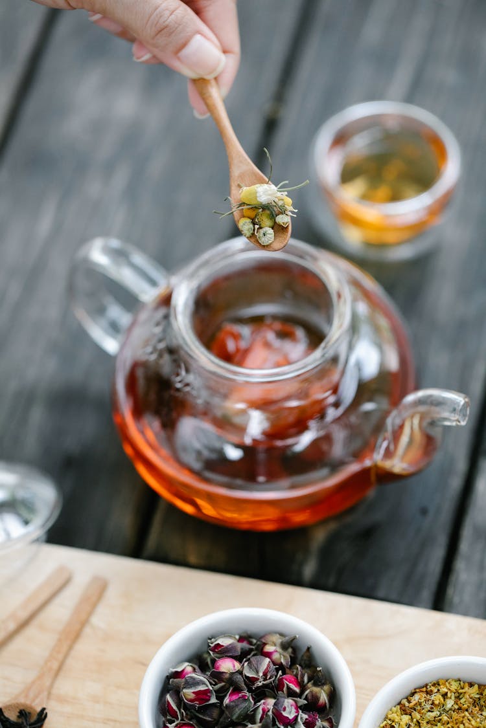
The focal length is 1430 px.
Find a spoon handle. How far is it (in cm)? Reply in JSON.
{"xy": [63, 645], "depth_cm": 60.0}
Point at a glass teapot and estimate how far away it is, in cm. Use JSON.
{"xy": [257, 380], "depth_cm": 57.2}
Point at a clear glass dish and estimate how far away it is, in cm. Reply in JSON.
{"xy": [372, 215], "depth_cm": 69.0}
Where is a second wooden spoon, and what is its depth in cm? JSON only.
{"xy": [238, 160], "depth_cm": 56.0}
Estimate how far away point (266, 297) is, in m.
0.629
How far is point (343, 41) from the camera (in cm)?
76.6
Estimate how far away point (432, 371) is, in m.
0.680
